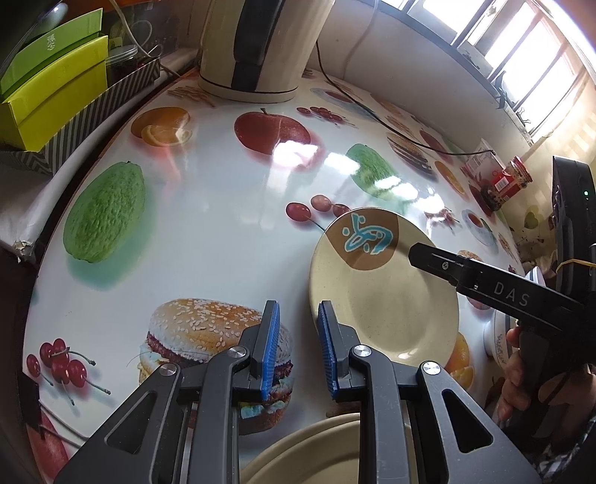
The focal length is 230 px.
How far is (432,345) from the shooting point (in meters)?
0.148

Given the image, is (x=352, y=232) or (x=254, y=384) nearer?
(x=254, y=384)

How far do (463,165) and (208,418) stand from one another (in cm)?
62.2

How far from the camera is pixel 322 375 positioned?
0.130 meters

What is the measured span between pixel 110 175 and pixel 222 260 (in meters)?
0.127

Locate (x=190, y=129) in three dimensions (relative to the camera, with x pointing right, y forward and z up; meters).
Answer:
(-0.104, 0.185, 0.118)

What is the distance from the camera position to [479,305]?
21.1 cm

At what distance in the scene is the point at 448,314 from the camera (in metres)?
0.159

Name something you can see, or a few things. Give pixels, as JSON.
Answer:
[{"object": "striped tray", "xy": [104, 107]}, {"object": "patterned bowl", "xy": [497, 343]}]

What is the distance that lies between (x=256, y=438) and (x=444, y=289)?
18.6cm

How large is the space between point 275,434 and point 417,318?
5.32 inches

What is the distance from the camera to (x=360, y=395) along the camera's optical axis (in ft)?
0.210

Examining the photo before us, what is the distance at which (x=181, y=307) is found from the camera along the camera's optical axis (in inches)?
4.80

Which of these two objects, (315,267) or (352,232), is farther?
(352,232)

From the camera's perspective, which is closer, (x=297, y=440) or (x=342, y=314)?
(x=297, y=440)

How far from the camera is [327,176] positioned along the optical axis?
0.690 ft

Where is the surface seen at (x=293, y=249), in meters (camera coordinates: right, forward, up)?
(-0.002, 0.163, 0.000)

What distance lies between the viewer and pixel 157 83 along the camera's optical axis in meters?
0.232
